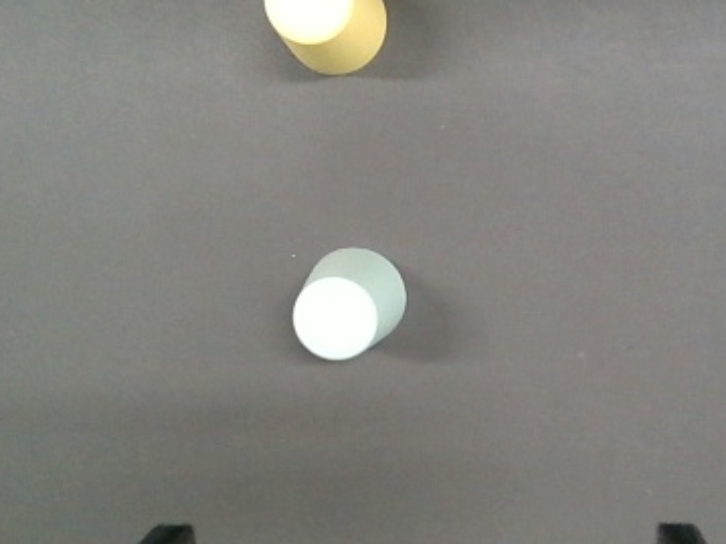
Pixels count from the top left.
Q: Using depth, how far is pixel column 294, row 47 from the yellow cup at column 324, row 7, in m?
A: 0.042 metres
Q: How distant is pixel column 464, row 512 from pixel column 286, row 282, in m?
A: 0.231 metres
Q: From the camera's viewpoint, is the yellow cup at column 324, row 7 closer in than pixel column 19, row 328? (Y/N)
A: Y
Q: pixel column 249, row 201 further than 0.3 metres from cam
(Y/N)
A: Y
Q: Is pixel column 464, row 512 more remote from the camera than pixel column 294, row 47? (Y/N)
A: Y
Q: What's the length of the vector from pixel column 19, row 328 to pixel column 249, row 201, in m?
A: 0.215 metres
